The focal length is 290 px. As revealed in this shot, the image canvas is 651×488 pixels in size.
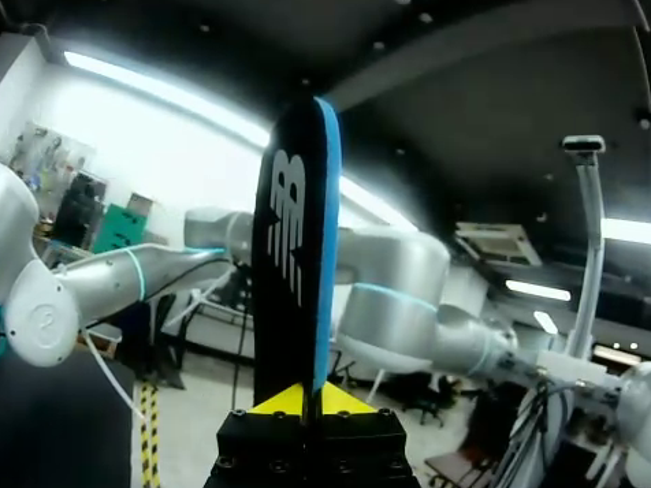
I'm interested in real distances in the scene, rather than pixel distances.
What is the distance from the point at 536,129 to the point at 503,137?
41.6cm

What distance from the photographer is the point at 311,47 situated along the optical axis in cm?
237.1

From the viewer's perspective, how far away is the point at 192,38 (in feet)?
7.605

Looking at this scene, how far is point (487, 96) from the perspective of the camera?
215.5 centimetres

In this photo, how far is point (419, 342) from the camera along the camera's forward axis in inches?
13.15

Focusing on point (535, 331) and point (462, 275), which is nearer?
point (462, 275)

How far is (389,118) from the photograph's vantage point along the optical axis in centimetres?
309.1

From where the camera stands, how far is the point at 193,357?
272.7 cm

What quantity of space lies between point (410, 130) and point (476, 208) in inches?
56.57

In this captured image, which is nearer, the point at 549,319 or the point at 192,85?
the point at 192,85

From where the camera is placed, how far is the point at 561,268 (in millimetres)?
3535

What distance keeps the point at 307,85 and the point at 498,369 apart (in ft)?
10.785

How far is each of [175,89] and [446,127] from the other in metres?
2.854

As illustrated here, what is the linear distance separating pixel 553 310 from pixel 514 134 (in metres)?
4.845

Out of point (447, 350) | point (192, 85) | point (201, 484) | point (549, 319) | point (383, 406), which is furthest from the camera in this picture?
point (549, 319)

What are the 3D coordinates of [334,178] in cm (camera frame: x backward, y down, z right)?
(-10.7, -2.5, 0.3)

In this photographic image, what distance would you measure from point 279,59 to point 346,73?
859mm

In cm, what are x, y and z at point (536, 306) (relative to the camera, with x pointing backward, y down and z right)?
(-514.8, 127.3, 480.7)

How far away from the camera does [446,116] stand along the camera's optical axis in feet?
8.810

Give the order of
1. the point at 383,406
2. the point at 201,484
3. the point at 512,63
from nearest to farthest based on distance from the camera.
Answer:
the point at 201,484 → the point at 512,63 → the point at 383,406

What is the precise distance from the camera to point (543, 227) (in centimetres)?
325.1

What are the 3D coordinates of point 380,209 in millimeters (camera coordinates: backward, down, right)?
(-3688, -449, 716)
